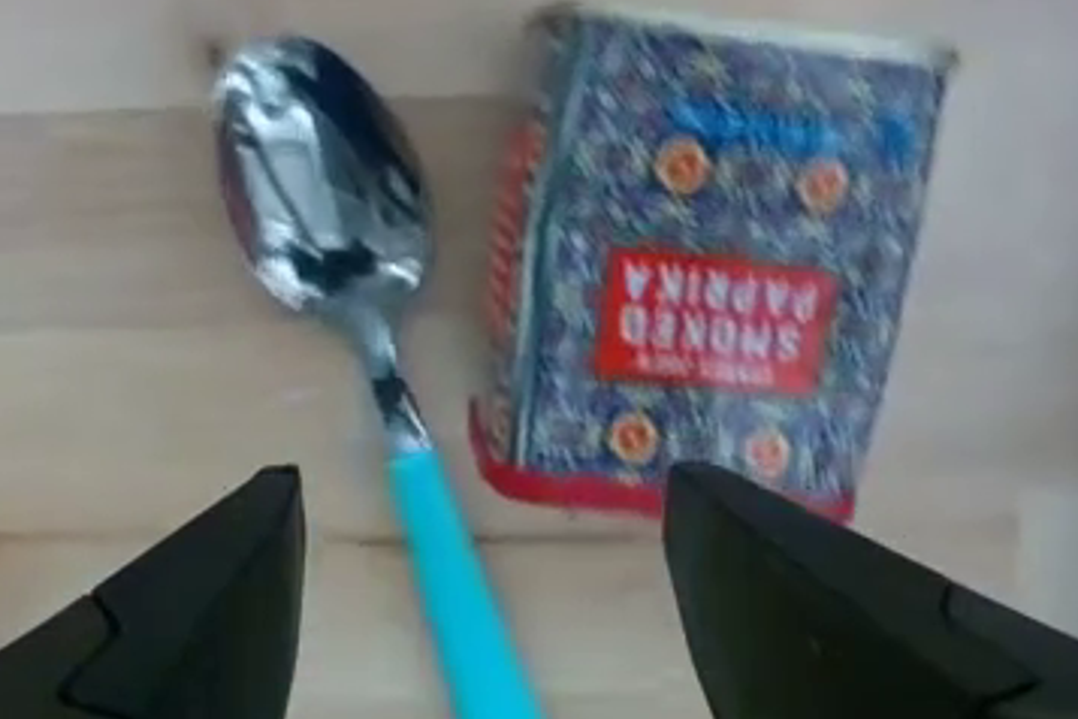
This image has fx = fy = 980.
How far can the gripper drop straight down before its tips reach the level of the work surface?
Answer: 9.7 cm.
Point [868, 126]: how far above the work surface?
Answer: 4.0 cm.
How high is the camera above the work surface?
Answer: 19.7 cm.
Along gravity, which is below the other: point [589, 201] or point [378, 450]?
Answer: Point [378, 450].
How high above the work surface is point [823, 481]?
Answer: 4.4 cm.
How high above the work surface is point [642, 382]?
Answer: 4.4 cm.
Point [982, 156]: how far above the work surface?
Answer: 0.0 cm.
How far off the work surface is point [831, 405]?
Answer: 4.3 cm.
